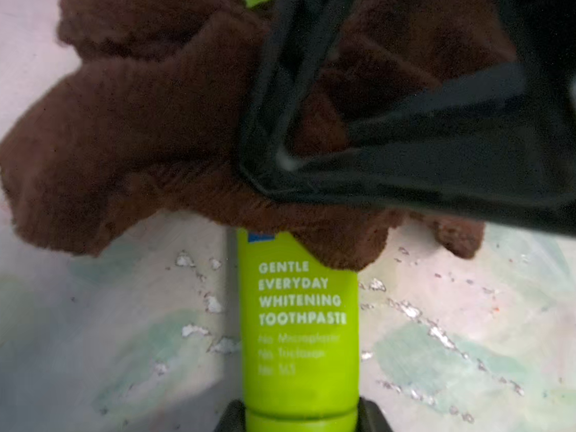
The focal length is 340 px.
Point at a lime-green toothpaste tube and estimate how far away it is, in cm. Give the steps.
Location: (299, 313)
Edges: (243, 363), (359, 359)
Span in the image = √((359 − 243)² + (363 − 359)²) = 116 px
True span ≈ 3.0 cm
Distance = focal length × true span / span in the image = 340 × 3.0 / 116 = 8.8 cm
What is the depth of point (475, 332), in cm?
10.7
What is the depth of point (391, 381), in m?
0.10
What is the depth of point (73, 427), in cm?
9.4
